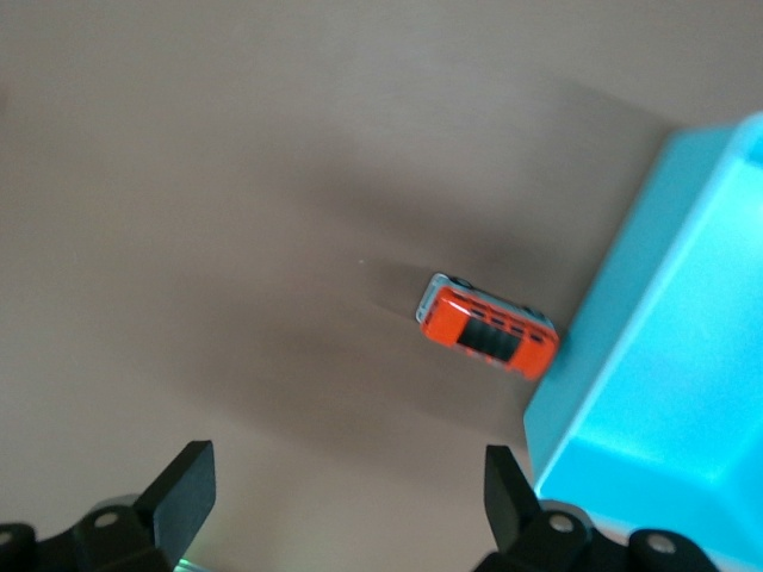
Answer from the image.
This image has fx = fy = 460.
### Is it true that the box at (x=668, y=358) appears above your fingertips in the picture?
Yes.

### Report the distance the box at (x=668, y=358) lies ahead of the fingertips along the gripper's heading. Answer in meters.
Around 0.261m forward.

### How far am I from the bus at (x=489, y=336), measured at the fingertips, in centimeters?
Estimated at 23.9cm.

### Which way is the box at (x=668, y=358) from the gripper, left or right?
Looks like right.

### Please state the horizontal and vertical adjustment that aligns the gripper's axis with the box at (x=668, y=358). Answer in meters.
Move 0.280m right and 0.037m down.

